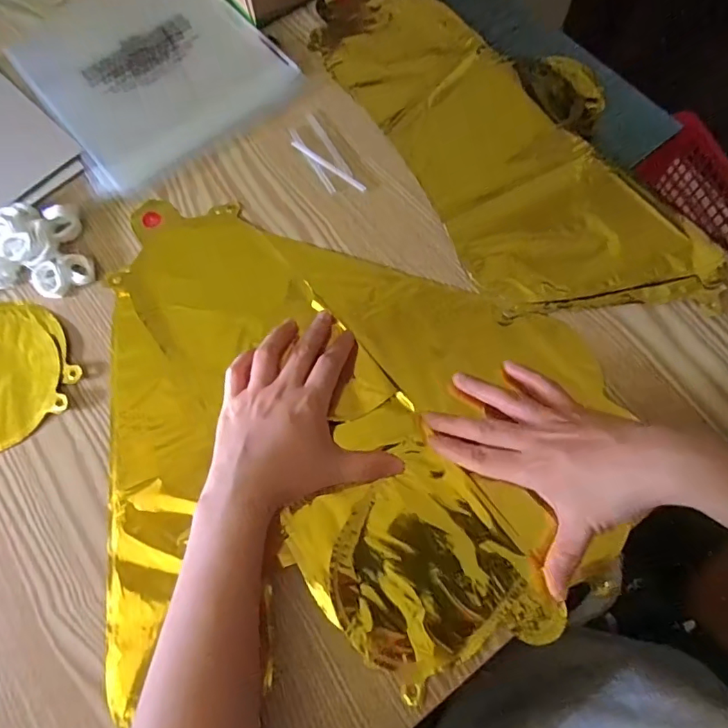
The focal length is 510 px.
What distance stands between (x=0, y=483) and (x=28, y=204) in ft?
0.782

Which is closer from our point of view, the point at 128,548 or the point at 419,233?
the point at 128,548

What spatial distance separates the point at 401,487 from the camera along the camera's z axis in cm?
36.2

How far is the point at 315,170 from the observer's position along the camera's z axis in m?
0.453

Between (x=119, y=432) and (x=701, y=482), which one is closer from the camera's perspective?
(x=701, y=482)

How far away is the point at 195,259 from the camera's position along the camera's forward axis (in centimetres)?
42.9

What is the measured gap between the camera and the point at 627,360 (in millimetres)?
384

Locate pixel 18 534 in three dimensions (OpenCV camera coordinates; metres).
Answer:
(-0.243, 0.120, 0.360)

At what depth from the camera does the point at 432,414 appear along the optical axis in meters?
0.366

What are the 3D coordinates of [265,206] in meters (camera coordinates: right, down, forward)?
(-0.085, -0.137, 0.445)

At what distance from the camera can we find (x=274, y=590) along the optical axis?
343 mm

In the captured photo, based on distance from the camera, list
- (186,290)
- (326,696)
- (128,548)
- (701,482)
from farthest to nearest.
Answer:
(186,290) → (128,548) → (326,696) → (701,482)

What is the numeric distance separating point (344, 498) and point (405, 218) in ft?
0.778

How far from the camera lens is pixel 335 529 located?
13.71 inches

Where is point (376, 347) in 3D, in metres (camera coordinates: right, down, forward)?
(0.010, -0.013, 0.396)

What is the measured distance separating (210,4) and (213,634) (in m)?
0.566

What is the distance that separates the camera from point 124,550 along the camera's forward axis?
354 mm

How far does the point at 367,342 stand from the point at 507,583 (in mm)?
195

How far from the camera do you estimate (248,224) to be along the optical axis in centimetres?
43.9

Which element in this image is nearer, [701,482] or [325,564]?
[701,482]

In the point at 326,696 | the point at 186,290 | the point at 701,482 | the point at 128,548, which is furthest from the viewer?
the point at 186,290

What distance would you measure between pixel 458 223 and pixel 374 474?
0.724 ft

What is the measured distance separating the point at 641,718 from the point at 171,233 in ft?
1.508
